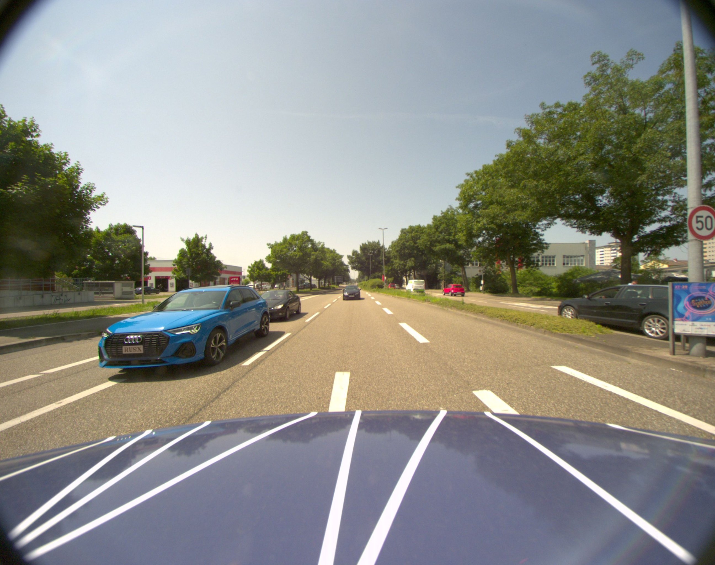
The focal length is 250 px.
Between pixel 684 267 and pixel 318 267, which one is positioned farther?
pixel 318 267

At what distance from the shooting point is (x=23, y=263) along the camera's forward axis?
369 inches

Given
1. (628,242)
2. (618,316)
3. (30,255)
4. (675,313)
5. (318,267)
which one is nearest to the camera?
(675,313)

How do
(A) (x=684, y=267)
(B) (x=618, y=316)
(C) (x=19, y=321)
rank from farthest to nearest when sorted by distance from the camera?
(A) (x=684, y=267), (C) (x=19, y=321), (B) (x=618, y=316)

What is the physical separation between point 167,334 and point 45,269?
11.3m

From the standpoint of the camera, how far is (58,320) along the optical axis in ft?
37.4

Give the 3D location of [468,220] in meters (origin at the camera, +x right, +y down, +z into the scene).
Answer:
(11.52, -6.85, 26.43)

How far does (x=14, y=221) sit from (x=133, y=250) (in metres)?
25.8

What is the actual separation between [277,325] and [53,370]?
20.0 ft

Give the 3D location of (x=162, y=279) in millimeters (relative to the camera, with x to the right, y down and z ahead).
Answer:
(-46059, -1305, 58938)

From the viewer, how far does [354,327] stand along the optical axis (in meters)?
9.55

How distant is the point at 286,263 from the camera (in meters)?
42.0

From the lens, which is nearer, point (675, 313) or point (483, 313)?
point (675, 313)

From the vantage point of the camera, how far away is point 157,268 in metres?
54.9

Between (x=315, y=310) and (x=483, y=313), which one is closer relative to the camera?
(x=483, y=313)

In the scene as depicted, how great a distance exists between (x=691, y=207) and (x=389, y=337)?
16.2 metres

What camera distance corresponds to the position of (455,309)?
42.6 feet

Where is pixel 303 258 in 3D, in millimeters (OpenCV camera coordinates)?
(-9711, -4752, 44359)

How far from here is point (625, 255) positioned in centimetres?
1671

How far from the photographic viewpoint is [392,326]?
9.62 metres

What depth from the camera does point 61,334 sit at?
8979mm

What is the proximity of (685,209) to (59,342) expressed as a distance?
27403mm

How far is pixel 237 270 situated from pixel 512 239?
70.5 meters
